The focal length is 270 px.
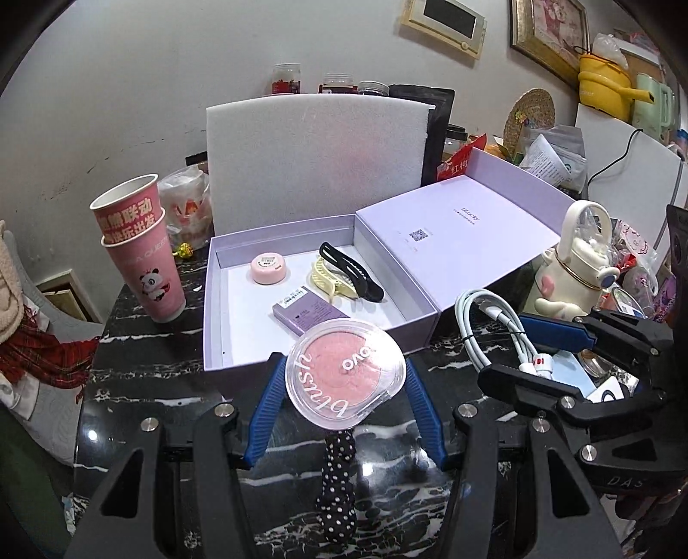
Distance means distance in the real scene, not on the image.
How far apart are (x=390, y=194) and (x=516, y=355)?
30.6cm

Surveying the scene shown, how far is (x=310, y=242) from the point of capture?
39.8 cm

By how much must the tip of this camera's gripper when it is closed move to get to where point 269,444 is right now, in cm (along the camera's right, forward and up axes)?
(-6.4, 6.7, -10.0)

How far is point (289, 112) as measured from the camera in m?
0.310

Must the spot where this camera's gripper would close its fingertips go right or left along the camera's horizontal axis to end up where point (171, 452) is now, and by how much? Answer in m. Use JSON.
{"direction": "left", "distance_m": 0.055}

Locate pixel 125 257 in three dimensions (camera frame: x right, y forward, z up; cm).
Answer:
(-22.8, 20.6, 3.5)

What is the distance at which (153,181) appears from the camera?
20.2 cm

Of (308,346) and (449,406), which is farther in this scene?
(308,346)

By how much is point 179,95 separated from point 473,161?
24.30 inches

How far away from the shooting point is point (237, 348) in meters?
0.268

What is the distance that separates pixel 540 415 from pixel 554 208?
0.320 meters

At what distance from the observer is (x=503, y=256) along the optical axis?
26.6 cm

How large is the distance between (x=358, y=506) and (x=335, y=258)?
0.968 ft

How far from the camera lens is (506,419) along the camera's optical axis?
21.2 centimetres

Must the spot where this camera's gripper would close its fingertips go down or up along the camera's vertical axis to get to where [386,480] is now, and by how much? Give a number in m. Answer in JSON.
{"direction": "down", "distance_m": 0.123}

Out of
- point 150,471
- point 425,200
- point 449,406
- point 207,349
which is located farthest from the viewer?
point 425,200

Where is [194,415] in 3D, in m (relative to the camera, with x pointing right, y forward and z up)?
(-0.145, 0.208, -0.121)

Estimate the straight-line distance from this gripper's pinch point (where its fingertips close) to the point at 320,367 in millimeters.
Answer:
18

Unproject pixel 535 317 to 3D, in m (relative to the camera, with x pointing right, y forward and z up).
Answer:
(0.125, 0.137, -0.017)

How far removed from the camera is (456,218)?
0.327 metres

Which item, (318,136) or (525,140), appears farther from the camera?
(525,140)

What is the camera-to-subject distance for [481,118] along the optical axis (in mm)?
561

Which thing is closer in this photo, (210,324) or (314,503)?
(314,503)

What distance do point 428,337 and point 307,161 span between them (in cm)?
29.6

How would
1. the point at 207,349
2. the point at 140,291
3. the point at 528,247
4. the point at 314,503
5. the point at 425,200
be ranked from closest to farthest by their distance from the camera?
the point at 314,503 → the point at 207,349 → the point at 140,291 → the point at 528,247 → the point at 425,200

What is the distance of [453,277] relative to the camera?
0.869 feet

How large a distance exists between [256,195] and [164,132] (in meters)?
0.342
